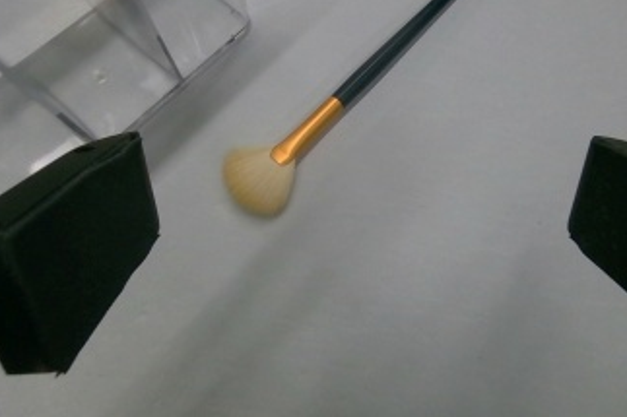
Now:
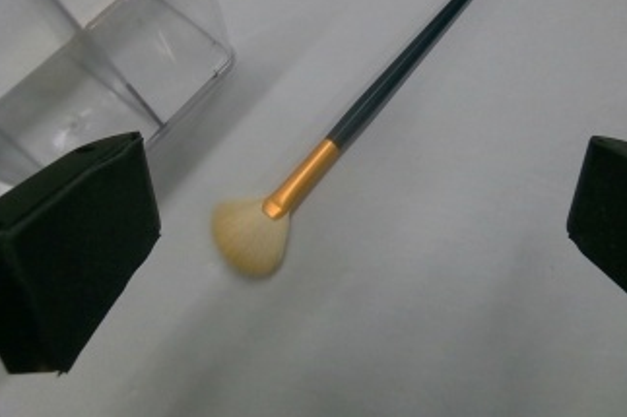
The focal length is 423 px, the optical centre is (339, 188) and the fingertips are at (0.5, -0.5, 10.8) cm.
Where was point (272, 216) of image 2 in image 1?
[279, 162]
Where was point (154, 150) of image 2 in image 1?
[172, 103]
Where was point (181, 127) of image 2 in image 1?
[199, 83]
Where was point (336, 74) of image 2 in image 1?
[343, 42]
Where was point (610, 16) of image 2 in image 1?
[602, 5]
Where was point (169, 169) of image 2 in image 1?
[187, 120]
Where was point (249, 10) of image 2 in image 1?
out of view
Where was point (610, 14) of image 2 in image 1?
[602, 3]
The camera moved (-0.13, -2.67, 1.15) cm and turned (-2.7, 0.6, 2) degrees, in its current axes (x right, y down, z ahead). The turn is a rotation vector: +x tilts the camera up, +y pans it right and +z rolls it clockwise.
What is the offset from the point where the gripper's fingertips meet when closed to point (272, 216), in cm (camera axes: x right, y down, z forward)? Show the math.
In image 1: (279, 162)
Lens distortion: small
Corrected for the turn = (279, 162) rotated by (2.7, -0.6, -2) degrees = (273, 144)
Parallax in y = 144 - 216 = -72 px
Pixels from centre = 144 - 188 = -44 px
Depth = (focal length * move down - pixels from centre * move ahead) / parallax = (423 * (-2.67) - (-44) * 1.15) / (-72) = (-1129.41 - (-50.6)) / (-72) = -1078.81 / (-72) = 15.0 cm
Right of the camera = (x - centre x) * depth / focal length = (272 - 339) * 15.0 / 423 = -2.4 cm
Down from the camera = (y - centre y) * depth / focal length = (216 - 188) * 15.0 / 423 = 1.0 cm
From the fingertips = (right, down, depth) - fingertips = (-2.4, 1.0, 15.0) - (0.5, -0.5, 10.8) = (-2.9, 1.5, 4.2) cm
If I closed now, would that point be between the fingertips? no
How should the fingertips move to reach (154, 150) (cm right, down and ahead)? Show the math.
In image 1: (172, 103)
Lens distortion: small
Corrected for the turn = (172, 103) rotated by (2.7, -0.6, -2) degrees = (162, 88)
Parallax in y = 88 - 150 = -62 px
Pixels from centre = 88 - 188 = -100 px
Depth = (focal length * move down - pixels from centre * move ahead) / parallax = (423 * (-2.67) - (-100) * 1.15) / (-62) = (-1129.41 - (-115)) / (-62) = -1014.41 / (-62) = 16.4 cm
Right of the camera = (x - centre x) * depth / focal length = (154 - 339) * 16.4 / 423 = -7.2 cm
Down from the camera = (y - centre y) * depth / focal length = (150 - 188) * 16.4 / 423 = -1.5 cm
From the fingertips = (right, down, depth) - fingertips = (-7.2, -1.5, 16.4) - (0.5, -0.5, 10.8) = (-7.7, -1.0, 5.6) cm
If I closed now, would that point be between the fingertips? no
